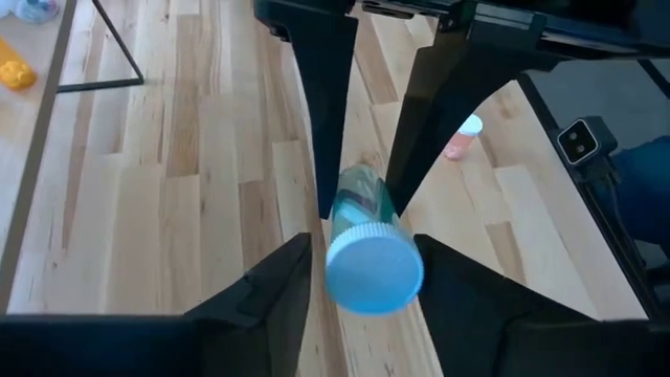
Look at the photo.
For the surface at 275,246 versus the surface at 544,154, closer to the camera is the surface at 275,246.
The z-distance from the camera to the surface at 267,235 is 36.6 cm.
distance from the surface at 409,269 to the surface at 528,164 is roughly 40.4 cm
